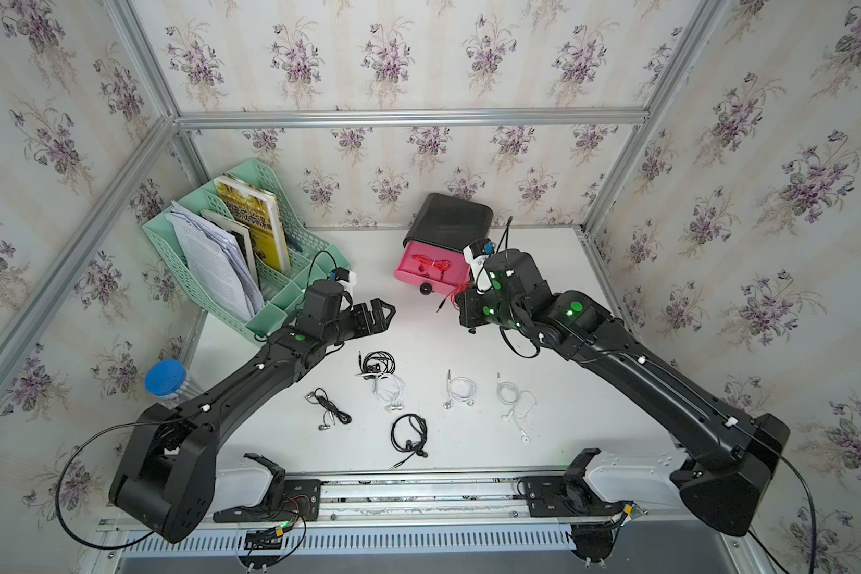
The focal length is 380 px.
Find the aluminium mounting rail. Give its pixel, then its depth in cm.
(386, 496), 76.3 cm
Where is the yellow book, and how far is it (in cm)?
(257, 208), 93.3 cm
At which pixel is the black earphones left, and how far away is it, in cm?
(319, 396), 87.9 cm
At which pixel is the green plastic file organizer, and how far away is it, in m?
(310, 266), 1.027 m
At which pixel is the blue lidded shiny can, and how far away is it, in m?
(162, 378), 0.710 m
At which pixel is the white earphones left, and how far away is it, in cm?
(388, 388), 89.7 cm
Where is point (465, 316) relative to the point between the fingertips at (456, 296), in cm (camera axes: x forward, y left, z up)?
-10.9, 0.3, -2.5
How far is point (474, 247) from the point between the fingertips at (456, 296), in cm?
13.6
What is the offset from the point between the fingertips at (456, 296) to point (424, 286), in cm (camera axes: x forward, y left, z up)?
16.6, 5.0, 1.0
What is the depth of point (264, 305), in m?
0.94
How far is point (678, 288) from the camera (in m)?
0.91
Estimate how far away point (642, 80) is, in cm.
92.1
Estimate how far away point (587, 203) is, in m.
1.21
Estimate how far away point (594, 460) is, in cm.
66.0
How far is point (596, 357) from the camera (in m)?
0.47
